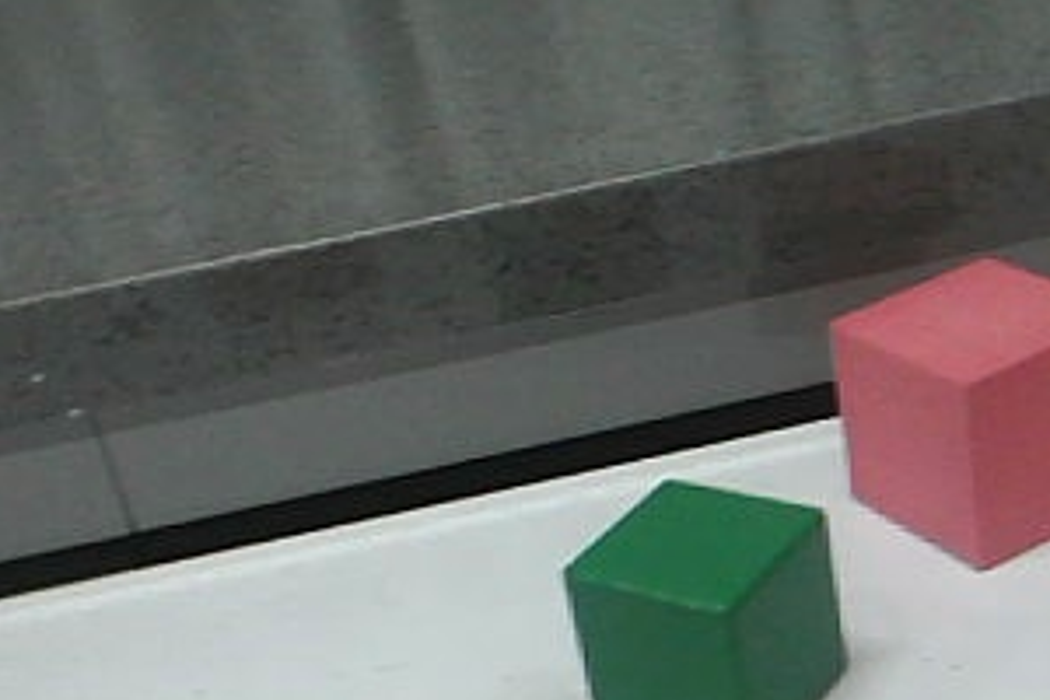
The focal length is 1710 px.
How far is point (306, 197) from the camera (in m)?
0.546
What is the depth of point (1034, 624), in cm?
44.6
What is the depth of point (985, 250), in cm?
54.1
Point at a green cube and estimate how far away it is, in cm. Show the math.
Pixel: (705, 603)
Edge pixels: (575, 614), (838, 614)
Size in pixels = 838 − 575 = 263 px
Physical size ≈ 6.5 cm
Distance from the camera = focal length × physical size / size in pixels = 1710 × 6.5 / 263 = 42.3 cm
